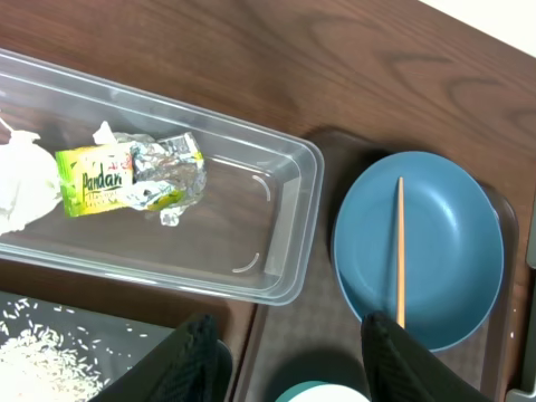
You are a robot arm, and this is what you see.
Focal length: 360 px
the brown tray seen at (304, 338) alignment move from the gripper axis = right: 2cm, down: 22cm
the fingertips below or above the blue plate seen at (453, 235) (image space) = below
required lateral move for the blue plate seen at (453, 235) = right
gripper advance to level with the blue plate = 29cm
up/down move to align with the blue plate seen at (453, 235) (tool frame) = down: 15cm
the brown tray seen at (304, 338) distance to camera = 37cm
